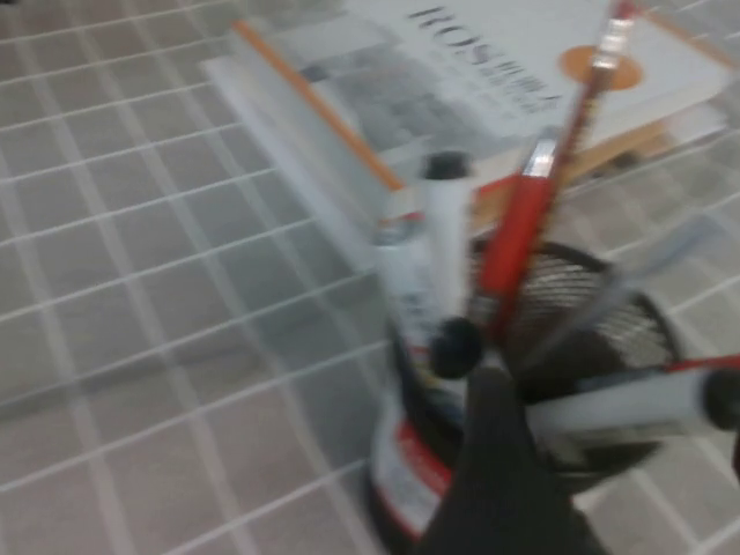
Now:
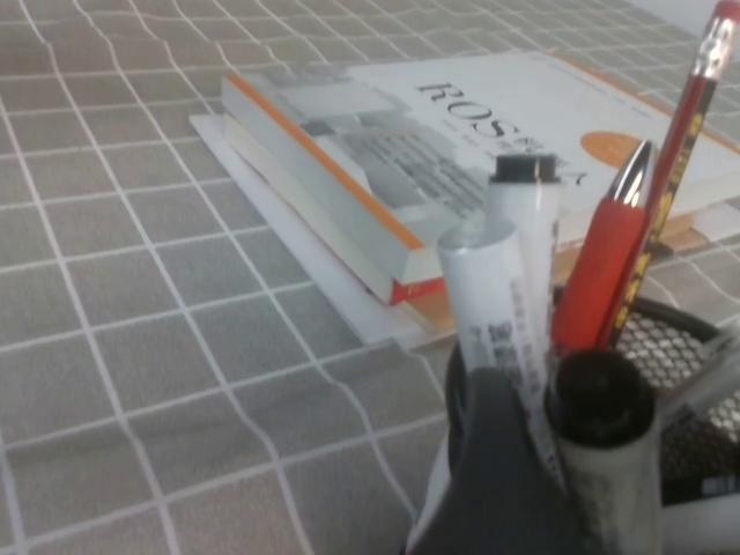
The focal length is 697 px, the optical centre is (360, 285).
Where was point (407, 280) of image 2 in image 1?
[388, 217]
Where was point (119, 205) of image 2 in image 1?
[144, 159]
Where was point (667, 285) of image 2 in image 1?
[635, 191]
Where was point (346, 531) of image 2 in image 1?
[335, 429]
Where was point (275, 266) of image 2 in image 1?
[280, 206]
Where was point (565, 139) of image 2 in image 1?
[545, 59]
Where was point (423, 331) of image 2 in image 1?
hidden
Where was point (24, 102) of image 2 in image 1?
[55, 61]
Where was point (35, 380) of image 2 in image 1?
[91, 322]
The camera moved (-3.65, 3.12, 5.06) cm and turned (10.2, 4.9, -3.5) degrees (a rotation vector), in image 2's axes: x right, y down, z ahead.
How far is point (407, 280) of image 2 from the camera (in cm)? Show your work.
In image 1: (388, 217)
Lens distortion: small
Without the rotation = (388, 217) rotated by (-10.2, -4.9, 3.5) degrees = (329, 341)
Disparity in x = 329 − 407 = -78 px
Pixels from centre = 329 − 360 = -31 px
Depth = (focal length × move right − pixels from centre × move ahead) / disparity = (697 × (-3.65) − (-31) × 5.06) / (-78) = (-2544.05 − (-156.86)) / (-78) = -2387.19 / (-78) = 30.6 cm
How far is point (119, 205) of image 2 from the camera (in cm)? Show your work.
In image 1: (144, 159)
Lens distortion: small
Without the rotation = (144, 159) rotated by (-10.2, -4.9, 3.5) degrees = (86, 268)
Disparity in y = 268 − 205 = 63 px
Pixels from centre = 268 − 285 = -17 px
Depth = (focal length × move down − pixels from centre × move ahead) / disparity = (697 × 3.12 − (-17) × 5.06) / 63 = (2174.64 − (-86.02)) / 63 = 2260.66 / 63 = 35.9 cm
